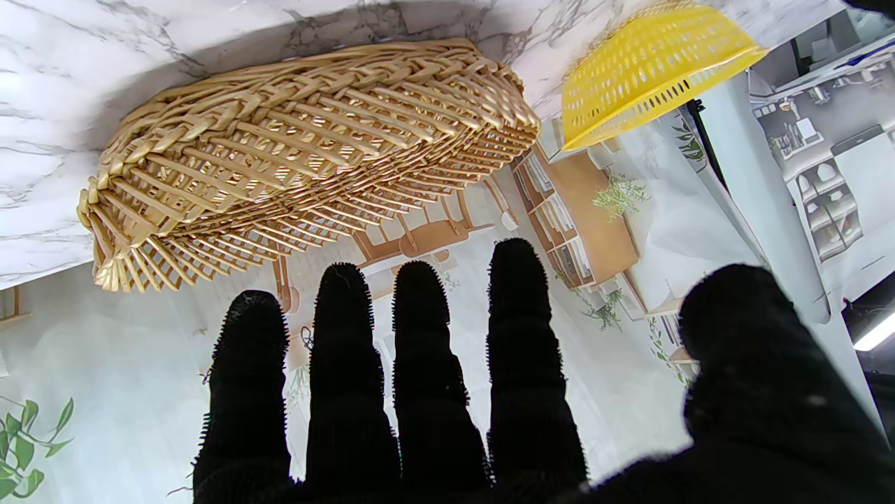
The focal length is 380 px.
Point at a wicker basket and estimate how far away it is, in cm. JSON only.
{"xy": [268, 158], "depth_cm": 17.2}
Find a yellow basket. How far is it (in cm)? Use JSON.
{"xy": [679, 50], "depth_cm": 30.9}
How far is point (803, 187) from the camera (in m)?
1.866
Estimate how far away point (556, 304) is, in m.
0.926
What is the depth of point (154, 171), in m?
0.175
